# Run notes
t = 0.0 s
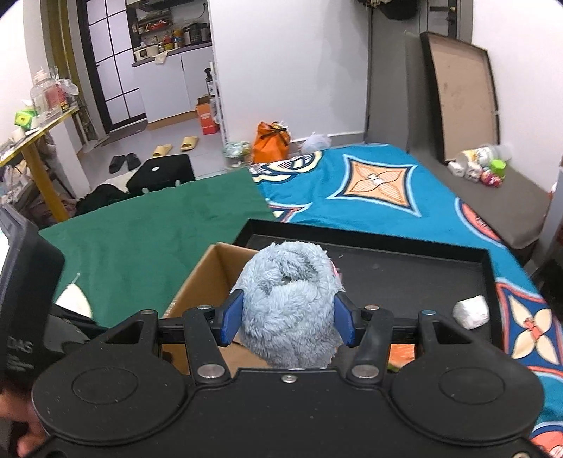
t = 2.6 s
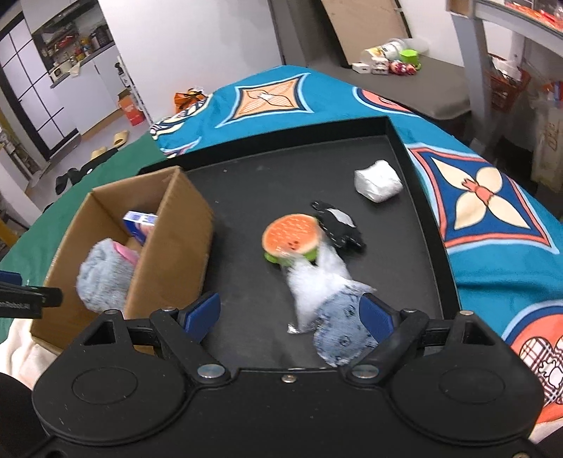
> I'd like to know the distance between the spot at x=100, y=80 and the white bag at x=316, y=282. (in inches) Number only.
109.0
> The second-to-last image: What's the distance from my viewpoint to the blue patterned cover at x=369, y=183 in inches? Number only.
21.7
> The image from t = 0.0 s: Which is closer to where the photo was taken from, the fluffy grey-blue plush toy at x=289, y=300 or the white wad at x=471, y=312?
fluffy grey-blue plush toy
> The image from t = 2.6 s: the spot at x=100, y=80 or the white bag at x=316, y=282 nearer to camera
white bag at x=316, y=282
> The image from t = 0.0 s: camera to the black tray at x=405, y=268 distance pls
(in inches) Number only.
14.7
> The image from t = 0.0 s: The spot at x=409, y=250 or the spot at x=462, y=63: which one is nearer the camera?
spot at x=409, y=250
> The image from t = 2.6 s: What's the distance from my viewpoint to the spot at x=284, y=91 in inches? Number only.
19.9
